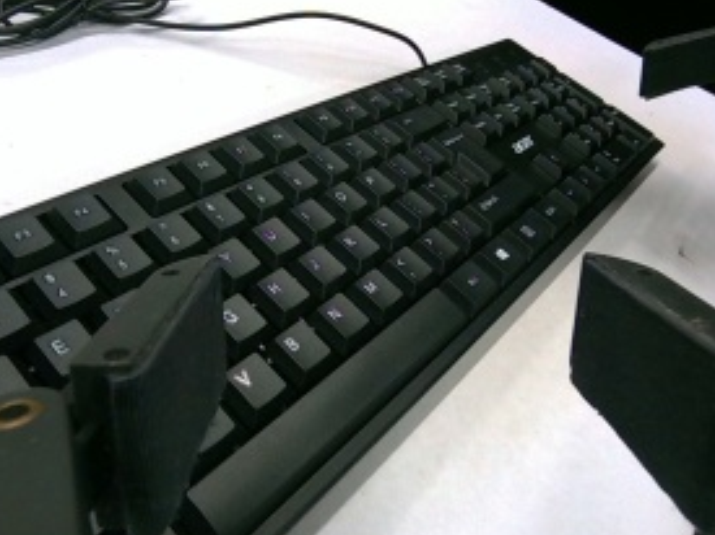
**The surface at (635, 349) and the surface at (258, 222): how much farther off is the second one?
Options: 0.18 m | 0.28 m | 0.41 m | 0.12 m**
0.12 m

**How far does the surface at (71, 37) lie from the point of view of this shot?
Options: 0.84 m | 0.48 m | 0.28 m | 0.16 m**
0.28 m

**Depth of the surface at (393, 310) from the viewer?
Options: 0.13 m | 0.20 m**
0.20 m

